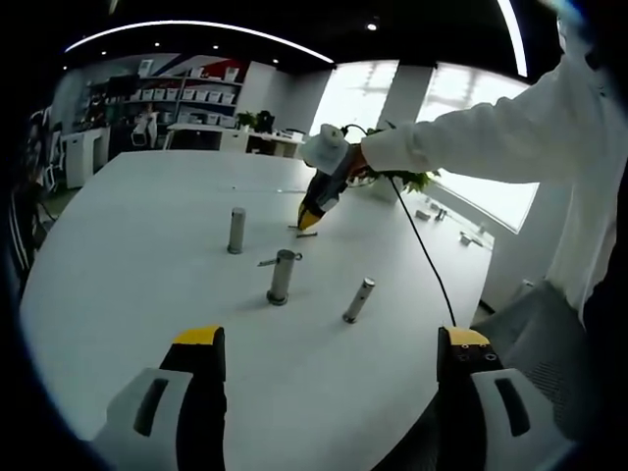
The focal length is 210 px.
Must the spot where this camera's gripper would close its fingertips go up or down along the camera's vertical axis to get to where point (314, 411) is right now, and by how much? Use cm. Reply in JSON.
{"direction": "down", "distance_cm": 8.7}

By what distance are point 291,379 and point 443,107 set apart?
302.7 cm

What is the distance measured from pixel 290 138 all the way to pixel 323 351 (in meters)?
3.595

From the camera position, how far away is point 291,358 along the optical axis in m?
0.175

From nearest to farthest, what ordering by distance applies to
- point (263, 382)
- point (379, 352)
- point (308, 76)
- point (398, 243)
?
point (263, 382)
point (379, 352)
point (398, 243)
point (308, 76)

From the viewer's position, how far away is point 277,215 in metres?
0.439

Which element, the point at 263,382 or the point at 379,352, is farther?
the point at 379,352

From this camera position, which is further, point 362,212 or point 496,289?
point 496,289

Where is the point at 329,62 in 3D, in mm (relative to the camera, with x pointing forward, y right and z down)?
(3363, 28, -3931)

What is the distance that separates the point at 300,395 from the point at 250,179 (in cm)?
61.6

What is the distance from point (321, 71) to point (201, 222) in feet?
17.077

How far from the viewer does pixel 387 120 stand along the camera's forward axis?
8.653 ft

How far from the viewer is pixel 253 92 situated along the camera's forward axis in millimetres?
4093

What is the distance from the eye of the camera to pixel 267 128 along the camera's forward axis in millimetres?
3307

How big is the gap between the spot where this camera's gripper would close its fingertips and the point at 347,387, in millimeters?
95

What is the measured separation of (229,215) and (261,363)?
0.983 ft

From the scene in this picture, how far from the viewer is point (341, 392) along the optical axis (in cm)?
15.4

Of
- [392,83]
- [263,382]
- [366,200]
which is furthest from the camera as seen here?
[392,83]

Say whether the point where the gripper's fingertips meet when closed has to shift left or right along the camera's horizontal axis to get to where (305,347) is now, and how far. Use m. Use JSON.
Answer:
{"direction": "left", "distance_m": 0.026}

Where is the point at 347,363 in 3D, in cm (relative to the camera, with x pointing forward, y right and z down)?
(18.6, 2.0, 12.7)

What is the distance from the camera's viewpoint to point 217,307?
7.66 inches

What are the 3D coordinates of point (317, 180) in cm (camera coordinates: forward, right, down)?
(38.2, -2.0, -11.3)

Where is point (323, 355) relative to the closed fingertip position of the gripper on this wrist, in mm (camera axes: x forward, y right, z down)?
(73, -8, 59)

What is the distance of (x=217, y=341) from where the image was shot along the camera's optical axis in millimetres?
84

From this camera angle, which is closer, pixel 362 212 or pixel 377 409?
pixel 377 409

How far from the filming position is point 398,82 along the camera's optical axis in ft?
7.731

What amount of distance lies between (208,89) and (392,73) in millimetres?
4024
